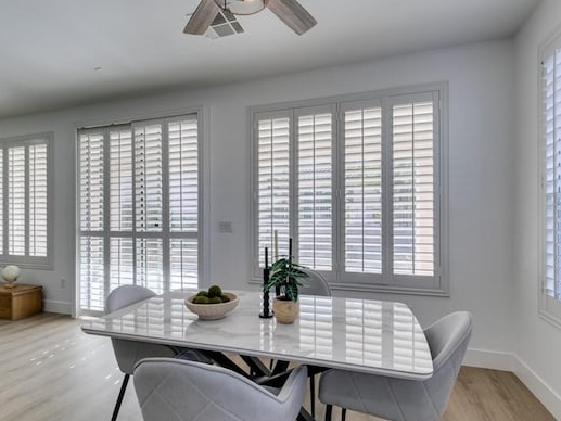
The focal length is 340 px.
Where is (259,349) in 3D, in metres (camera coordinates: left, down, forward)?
(0.08, 0.55, 1.34)

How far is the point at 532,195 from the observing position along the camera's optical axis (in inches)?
98.8

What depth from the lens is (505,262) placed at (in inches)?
112

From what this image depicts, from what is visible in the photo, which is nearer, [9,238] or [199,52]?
[199,52]

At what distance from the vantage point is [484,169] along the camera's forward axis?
2.89 m

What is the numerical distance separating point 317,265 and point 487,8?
2347mm

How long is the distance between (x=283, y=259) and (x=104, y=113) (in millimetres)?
3666

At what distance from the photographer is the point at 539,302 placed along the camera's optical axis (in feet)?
7.81

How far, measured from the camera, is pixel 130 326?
161cm

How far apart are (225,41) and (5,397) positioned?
124 inches

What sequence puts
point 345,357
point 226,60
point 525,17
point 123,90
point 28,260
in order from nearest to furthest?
1. point 345,357
2. point 525,17
3. point 226,60
4. point 123,90
5. point 28,260

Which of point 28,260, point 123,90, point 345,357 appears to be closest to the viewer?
point 345,357

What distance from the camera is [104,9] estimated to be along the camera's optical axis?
7.62 ft

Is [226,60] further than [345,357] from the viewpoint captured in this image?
Yes

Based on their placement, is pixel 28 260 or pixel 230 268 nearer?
pixel 230 268

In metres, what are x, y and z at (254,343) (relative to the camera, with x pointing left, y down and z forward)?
(0.11, 0.55, 1.41)

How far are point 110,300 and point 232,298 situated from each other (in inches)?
32.1

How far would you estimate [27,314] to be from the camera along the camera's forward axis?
171 inches

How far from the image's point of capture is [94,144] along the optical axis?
4.30 m

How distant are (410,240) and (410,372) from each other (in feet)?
6.57

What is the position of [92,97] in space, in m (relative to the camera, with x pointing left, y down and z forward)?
(2.24, -1.35, 4.03)

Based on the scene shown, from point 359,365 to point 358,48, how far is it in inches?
103

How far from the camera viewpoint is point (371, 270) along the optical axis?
3.13 meters
